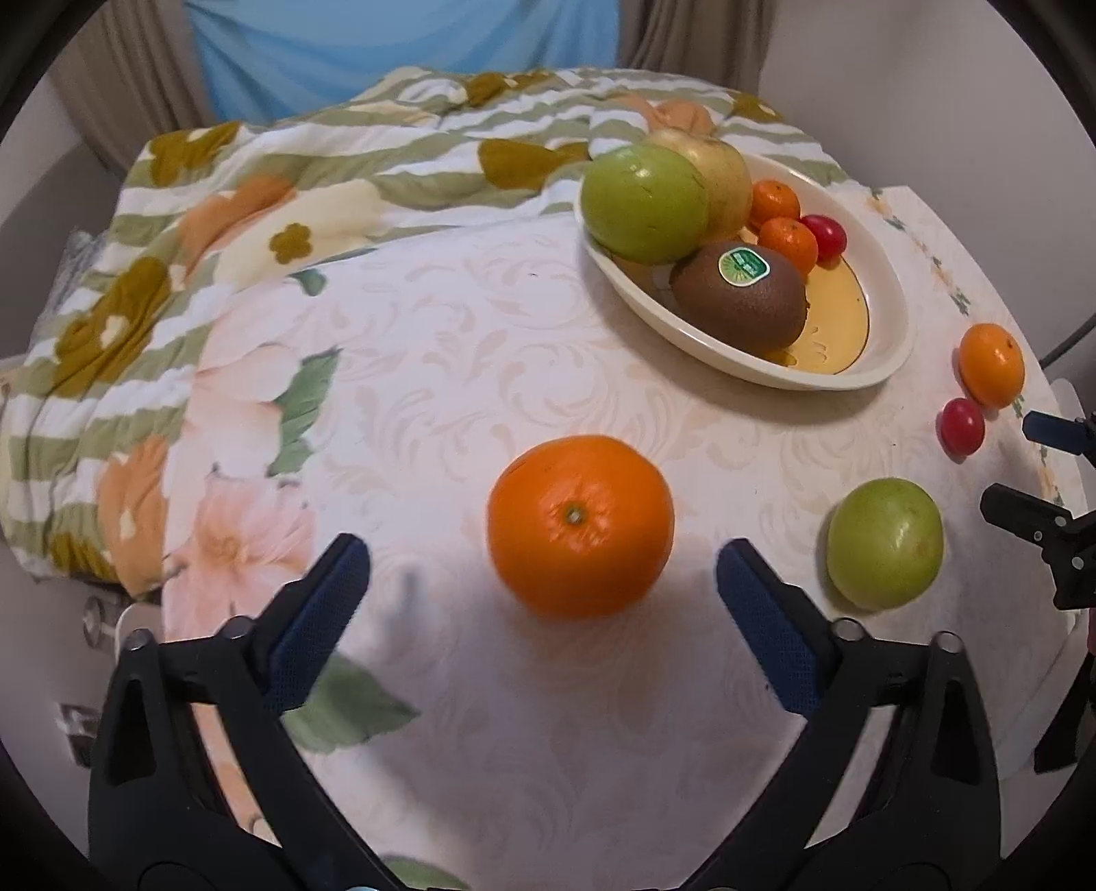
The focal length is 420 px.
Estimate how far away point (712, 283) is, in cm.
15.6
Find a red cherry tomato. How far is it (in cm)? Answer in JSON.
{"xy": [831, 239], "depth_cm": 19.8}
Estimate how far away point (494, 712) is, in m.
0.12
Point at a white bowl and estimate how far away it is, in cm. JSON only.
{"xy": [888, 345], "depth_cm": 16.2}
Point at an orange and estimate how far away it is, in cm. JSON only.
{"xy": [580, 515], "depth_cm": 11.1}
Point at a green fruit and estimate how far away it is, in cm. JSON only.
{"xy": [644, 199], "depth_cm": 14.3}
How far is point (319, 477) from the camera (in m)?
0.16
